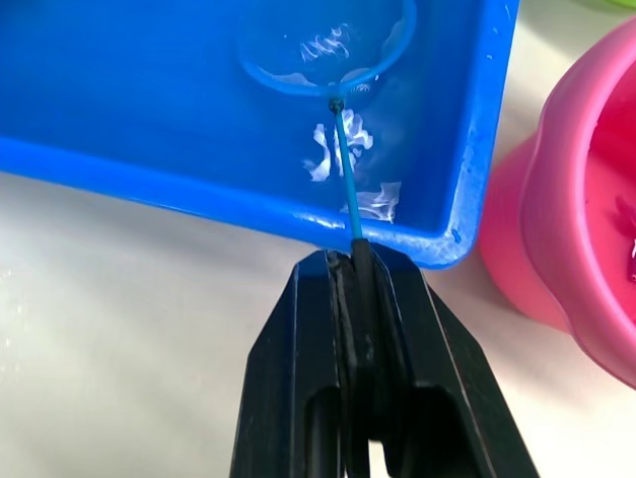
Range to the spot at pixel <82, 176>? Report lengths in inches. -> Estimated at 4.2 inches.
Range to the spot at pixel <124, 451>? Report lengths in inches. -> Estimated at 6.8 inches.
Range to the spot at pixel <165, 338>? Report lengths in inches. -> Estimated at 7.1 inches.
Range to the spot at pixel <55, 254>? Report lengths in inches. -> Estimated at 7.2 inches.
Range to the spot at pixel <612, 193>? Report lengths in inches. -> Estimated at 7.0 inches.
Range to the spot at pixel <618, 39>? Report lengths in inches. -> Estimated at 3.9 inches.
